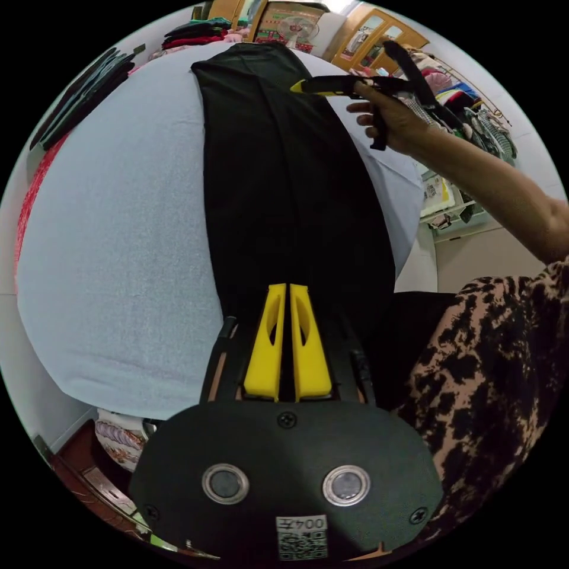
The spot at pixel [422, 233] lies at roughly 1462 mm from the camera.
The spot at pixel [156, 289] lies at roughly 140 mm from the camera.
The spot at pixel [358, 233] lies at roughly 190 mm from the camera.
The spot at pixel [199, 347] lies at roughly 151 mm from the camera.
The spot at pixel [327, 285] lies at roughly 178 mm from the camera.
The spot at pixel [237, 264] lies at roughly 158 mm from the camera.
